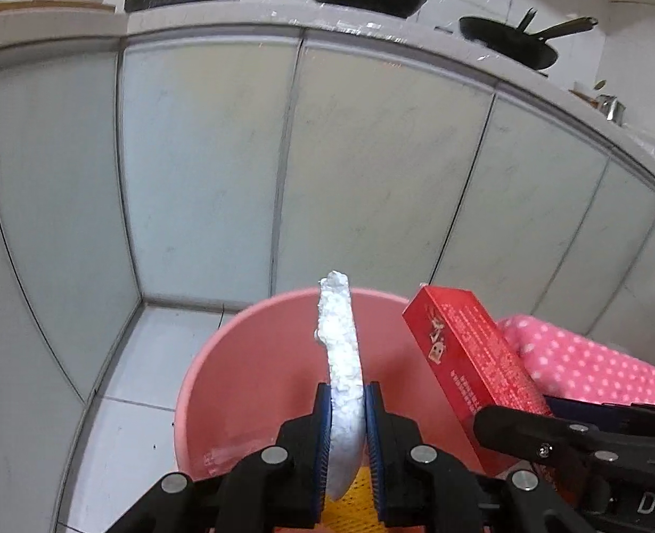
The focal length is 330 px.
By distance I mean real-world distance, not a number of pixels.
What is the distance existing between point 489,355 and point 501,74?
0.644m

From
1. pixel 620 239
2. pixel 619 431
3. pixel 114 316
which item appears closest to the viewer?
pixel 619 431

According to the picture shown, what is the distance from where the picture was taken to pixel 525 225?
0.724 m

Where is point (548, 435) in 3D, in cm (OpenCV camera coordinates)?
(7.5, 5.5, 8.2)

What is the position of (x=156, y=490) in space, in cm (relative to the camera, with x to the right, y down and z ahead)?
(-4.2, 5.1, 5.7)

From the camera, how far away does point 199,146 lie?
24.14 inches

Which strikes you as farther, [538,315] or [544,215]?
[538,315]

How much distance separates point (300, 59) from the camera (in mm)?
530

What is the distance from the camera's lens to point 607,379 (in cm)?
21.2

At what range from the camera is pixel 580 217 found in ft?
2.304

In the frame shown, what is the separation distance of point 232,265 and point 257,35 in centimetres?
52.3

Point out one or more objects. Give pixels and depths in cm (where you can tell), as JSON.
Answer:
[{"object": "yellow foam net", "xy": [352, 508]}, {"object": "pink plastic bin", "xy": [245, 375], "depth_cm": 22.7}]

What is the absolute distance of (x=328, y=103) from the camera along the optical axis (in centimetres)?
58.0

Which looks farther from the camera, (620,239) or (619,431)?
(620,239)

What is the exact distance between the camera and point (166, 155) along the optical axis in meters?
0.616

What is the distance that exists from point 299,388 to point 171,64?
0.632 meters

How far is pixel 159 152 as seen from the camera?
0.609 meters

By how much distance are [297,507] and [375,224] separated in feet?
2.274
